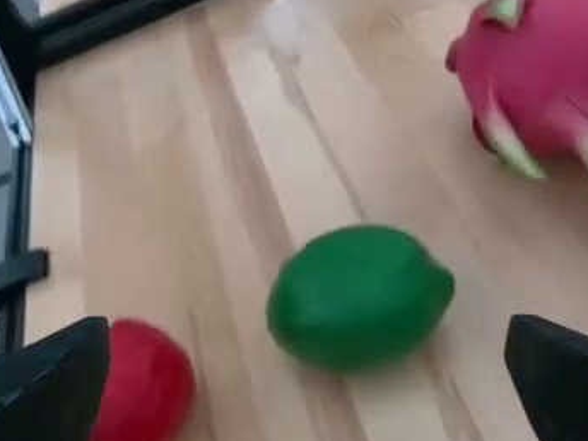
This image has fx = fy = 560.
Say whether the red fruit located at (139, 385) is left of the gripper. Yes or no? Yes
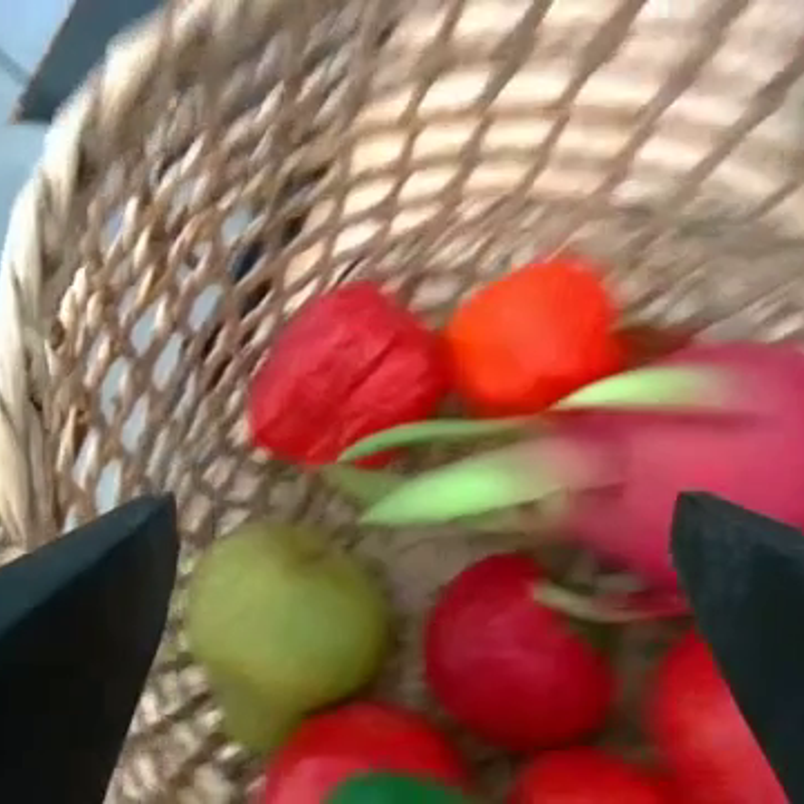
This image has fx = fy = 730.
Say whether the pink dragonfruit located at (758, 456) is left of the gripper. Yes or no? No
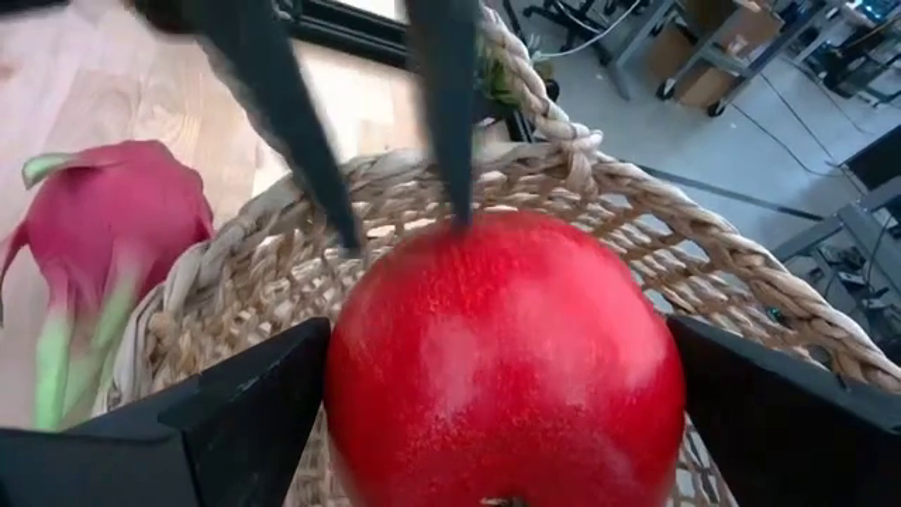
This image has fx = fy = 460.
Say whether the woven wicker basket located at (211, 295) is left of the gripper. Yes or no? Yes
